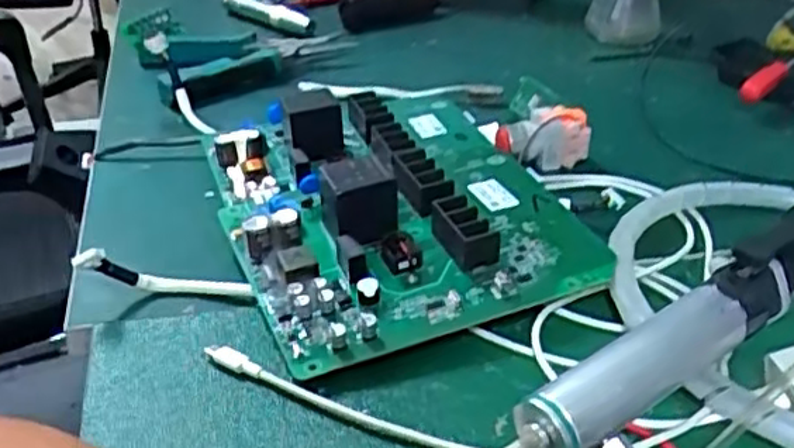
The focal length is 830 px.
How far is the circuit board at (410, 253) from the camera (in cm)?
52.0
